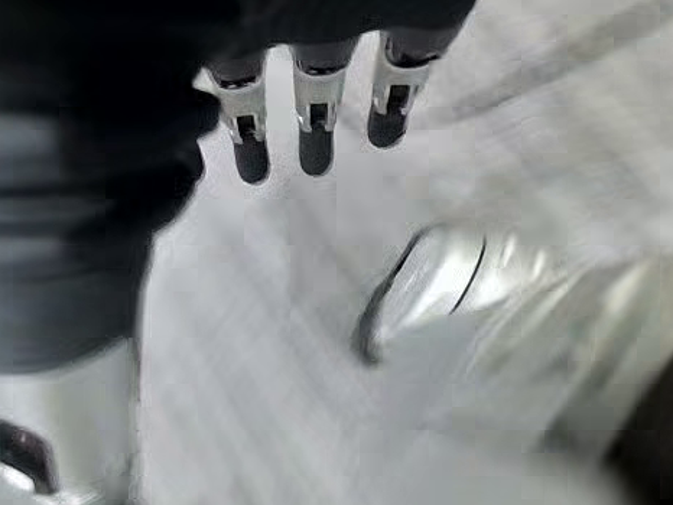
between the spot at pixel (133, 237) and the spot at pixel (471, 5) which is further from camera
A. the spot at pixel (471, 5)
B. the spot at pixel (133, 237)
A.

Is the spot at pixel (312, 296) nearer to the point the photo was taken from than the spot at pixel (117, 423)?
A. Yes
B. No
B.

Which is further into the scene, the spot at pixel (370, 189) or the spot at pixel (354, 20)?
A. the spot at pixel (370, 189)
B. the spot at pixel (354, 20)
A.

